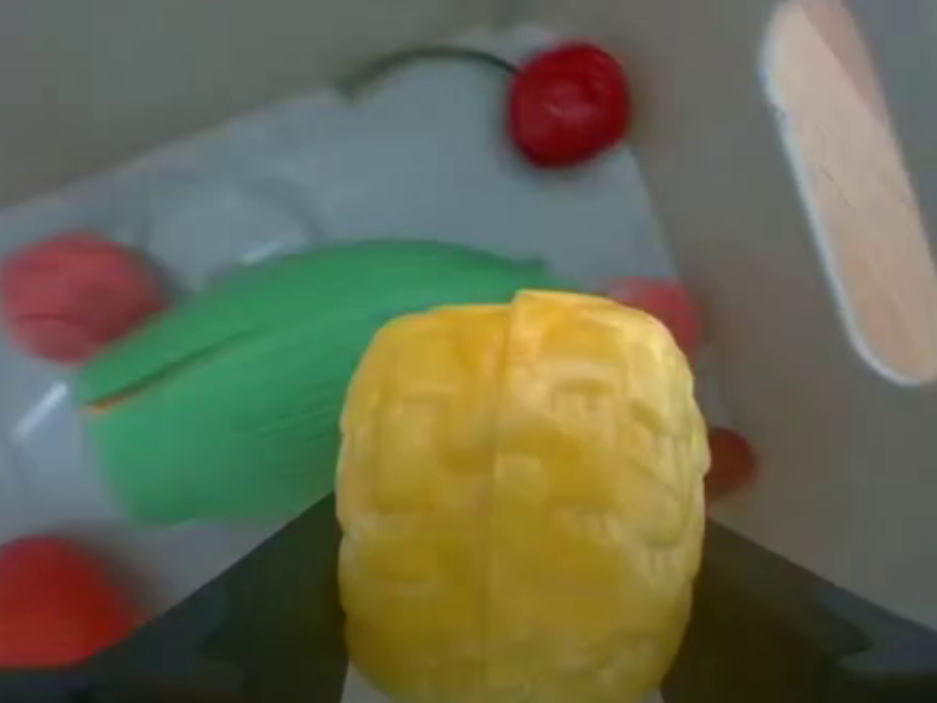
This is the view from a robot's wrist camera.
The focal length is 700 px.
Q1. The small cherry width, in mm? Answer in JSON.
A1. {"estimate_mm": 27}

